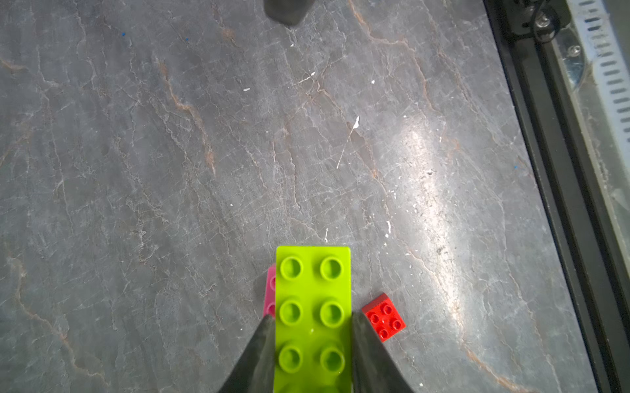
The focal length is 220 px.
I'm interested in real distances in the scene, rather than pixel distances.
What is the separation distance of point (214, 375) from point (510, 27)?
0.52m

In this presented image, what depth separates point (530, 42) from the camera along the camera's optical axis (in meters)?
0.27

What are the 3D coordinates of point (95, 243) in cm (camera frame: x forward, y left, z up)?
(28.1, 27.7, -5.4)

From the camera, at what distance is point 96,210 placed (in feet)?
0.94

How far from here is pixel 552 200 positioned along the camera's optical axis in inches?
9.76

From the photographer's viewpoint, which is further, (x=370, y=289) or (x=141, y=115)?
(x=141, y=115)

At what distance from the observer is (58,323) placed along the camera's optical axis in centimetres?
27.2

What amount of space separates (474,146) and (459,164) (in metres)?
0.03

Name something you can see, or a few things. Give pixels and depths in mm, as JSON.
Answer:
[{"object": "lime brick", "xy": [313, 289], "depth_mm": 89}]

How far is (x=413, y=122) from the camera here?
0.887 feet

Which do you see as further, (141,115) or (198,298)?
(141,115)

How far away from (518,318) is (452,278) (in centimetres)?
7.7

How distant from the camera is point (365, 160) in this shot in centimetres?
26.9

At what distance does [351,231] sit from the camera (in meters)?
0.26

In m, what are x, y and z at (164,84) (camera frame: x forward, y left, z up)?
(0.300, 0.203, 0.146)

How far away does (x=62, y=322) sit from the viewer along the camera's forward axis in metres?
0.27

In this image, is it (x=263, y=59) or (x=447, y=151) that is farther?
(x=263, y=59)

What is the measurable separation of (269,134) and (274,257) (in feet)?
0.47
